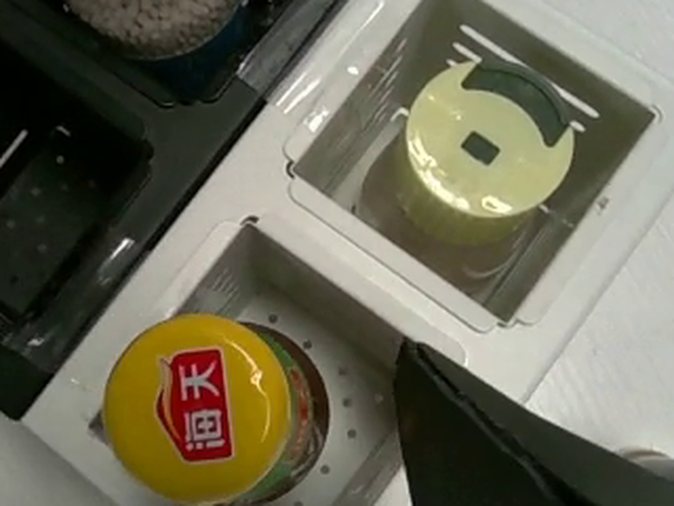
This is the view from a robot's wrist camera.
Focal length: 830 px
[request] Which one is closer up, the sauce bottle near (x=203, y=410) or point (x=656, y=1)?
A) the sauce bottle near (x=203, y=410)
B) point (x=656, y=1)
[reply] A) the sauce bottle near (x=203, y=410)
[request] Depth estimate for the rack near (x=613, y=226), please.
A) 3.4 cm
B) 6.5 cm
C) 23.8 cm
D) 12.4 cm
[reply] C) 23.8 cm
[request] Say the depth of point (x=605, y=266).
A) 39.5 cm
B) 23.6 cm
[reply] B) 23.6 cm
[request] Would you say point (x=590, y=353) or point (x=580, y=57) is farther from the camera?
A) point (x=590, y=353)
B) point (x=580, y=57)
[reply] A) point (x=590, y=353)
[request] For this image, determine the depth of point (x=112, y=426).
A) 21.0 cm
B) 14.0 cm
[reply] B) 14.0 cm
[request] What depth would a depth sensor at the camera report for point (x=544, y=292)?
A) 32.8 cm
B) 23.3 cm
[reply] B) 23.3 cm
